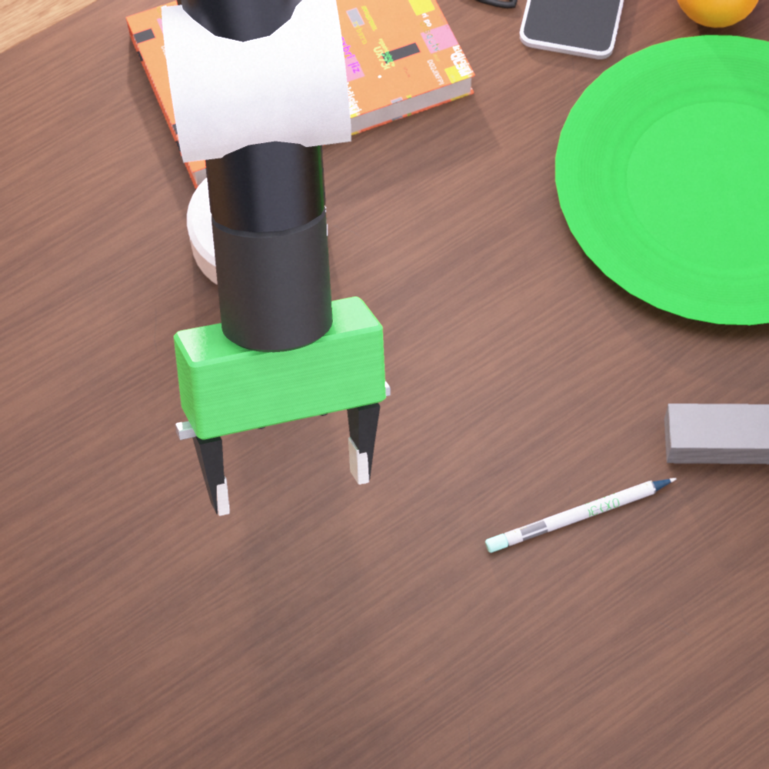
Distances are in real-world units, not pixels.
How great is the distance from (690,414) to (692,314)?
0.083 meters

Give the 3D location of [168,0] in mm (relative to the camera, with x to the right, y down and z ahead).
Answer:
(-167, -297, 1454)

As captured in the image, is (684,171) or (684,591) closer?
(684,591)

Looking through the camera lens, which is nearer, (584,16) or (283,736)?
(283,736)

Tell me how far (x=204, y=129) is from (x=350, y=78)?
52.8 cm

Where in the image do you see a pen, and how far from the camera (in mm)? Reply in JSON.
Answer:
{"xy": [575, 514], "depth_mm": 1242}

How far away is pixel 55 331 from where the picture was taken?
132.2 centimetres

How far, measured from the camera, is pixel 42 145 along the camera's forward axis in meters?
1.393

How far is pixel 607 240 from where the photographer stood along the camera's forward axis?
133.4cm

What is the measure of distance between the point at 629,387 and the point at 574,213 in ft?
0.451

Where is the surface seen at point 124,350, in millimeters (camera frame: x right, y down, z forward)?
(-182, -24, 1314)

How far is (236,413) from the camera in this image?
96.3 cm

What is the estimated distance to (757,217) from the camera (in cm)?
135.1

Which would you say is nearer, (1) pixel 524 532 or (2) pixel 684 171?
(1) pixel 524 532

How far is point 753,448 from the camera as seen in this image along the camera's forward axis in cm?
124.5

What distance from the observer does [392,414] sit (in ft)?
4.225

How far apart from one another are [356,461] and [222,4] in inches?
10.80

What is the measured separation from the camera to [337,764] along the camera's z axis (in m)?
1.177
